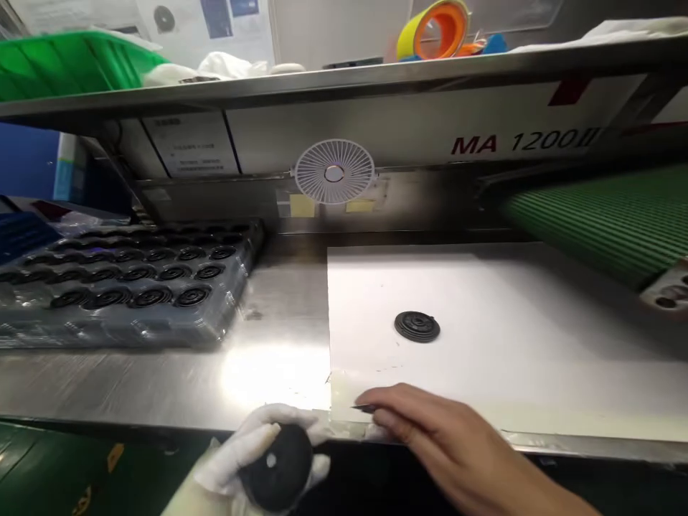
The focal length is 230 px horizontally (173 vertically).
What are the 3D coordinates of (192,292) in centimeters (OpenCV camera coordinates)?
(-26.1, 7.8, 34.8)

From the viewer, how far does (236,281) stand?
41.2cm

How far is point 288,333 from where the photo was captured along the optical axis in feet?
1.178

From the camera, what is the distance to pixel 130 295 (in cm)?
33.1

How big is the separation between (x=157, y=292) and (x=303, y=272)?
11.21 inches

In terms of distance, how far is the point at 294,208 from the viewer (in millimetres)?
606

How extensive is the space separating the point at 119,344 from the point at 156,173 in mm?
577

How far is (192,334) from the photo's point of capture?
0.298 meters

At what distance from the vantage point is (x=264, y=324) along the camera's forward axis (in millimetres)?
371

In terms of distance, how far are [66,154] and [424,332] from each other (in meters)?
0.828

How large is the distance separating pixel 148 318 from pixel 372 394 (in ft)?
1.022

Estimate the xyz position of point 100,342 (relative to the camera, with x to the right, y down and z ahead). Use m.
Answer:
(-0.383, 0.177, 0.292)

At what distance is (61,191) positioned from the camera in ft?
1.254

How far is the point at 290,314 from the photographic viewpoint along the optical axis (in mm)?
395

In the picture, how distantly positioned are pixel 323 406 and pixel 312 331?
0.123m

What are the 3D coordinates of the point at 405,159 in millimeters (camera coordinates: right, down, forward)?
(150, -331, 602)

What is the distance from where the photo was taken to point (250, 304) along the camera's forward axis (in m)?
0.409
